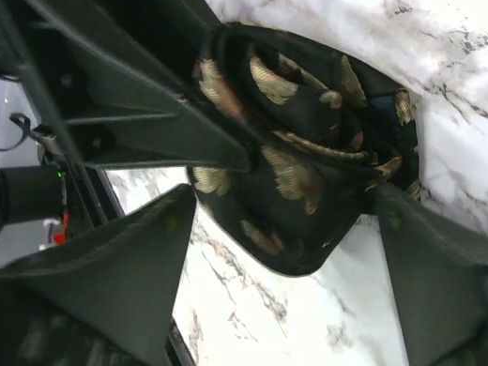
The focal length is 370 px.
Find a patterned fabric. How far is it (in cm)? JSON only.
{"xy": [328, 122], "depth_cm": 13.4}
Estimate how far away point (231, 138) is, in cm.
14.3
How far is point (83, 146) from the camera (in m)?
0.16
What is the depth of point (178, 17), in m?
0.17
